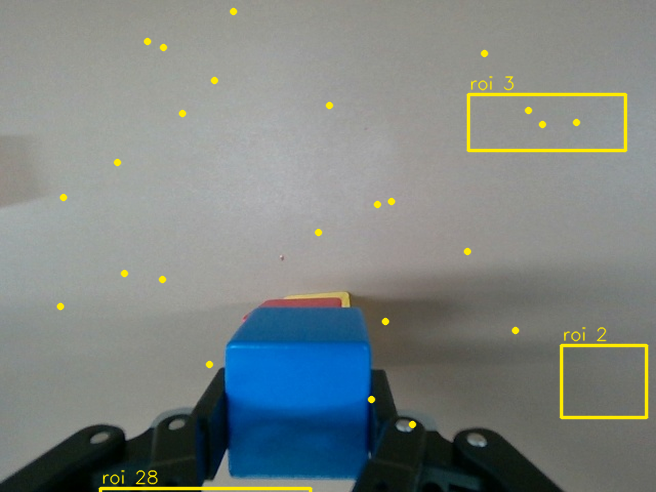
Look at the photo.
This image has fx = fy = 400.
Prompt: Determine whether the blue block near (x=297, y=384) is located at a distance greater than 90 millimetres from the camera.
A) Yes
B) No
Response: A

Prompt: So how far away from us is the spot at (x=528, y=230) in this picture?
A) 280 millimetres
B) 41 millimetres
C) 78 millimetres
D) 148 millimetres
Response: A

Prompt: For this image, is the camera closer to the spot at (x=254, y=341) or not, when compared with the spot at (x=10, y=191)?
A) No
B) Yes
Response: B

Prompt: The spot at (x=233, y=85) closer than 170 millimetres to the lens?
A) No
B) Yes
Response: A

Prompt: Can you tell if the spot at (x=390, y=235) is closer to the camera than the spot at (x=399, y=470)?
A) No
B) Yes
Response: A

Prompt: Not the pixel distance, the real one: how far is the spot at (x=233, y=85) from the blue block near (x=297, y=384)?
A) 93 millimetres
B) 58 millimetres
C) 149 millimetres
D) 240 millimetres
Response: D

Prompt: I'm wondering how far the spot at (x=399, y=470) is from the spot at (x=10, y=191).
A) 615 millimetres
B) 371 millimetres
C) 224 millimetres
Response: B

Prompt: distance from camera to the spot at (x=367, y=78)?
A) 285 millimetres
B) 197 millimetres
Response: A

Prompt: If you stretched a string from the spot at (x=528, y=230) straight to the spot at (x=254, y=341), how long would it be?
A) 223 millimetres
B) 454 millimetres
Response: A

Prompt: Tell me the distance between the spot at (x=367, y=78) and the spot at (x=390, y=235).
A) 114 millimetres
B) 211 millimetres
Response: A

